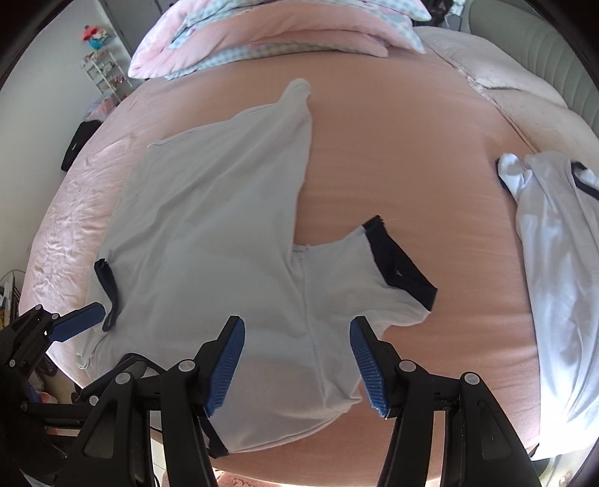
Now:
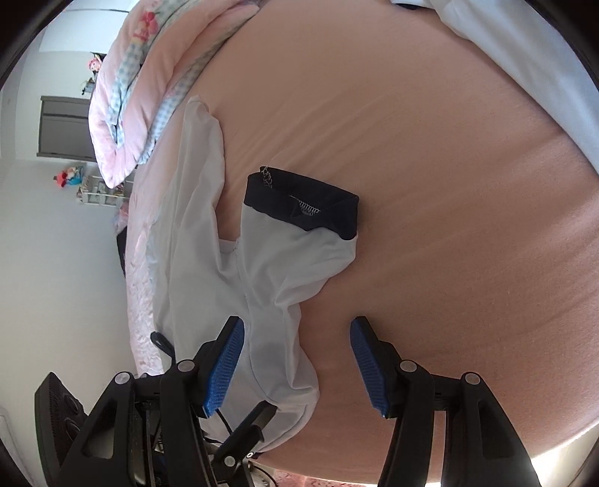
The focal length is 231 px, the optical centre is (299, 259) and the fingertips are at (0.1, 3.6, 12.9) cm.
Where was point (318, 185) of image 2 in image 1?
[409, 262]
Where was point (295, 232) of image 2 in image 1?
[381, 281]
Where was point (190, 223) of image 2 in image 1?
[266, 195]
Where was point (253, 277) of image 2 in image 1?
[331, 292]
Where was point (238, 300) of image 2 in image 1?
[291, 303]
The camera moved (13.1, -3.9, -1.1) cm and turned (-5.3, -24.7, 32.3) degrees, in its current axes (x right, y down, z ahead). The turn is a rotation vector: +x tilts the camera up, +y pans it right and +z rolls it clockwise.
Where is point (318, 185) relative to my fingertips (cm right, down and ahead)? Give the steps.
Match in image 1: (409, 262)
Lens distortion: too large to triangulate
Estimated depth ~ 12.9 cm
Right of the camera ~ 1.1 cm
Down from the camera ~ -4.3 cm
Offset = (right, down, depth) - fingertips = (1.1, -4.3, 12.9) - (0.1, 3.6, 12.9) = (1.0, -7.9, 0.0) cm
If I closed now, would that point be between the fingertips? no
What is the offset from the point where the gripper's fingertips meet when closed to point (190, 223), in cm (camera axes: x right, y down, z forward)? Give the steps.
Match in image 1: (266, 195)
Lens distortion: small
Corrected for the turn = (266, 195) rotated by (5.3, 24.7, -32.3) degrees = (326, 173)
Shift in x = 326 - 190 = 136 px
Pixels from centre = 326 - 299 = 27 px
Depth = (focal length * move right - pixels from centre * move ahead) / shift = (231 * 13.1 - 27 * (-1.1)) / 136 = (3026.1 - (-29.7)) / 136 = 3055.8 / 136 = 22.5 cm
Right of the camera ~ -11.6 cm
Down from the camera ~ -3.9 cm
Offset = (right, down, depth) - fingertips = (-11.6, -3.9, 22.5) - (0.1, 3.6, 12.9) = (-11.7, -7.5, 9.6) cm
If I closed now, would that point be between the fingertips? no
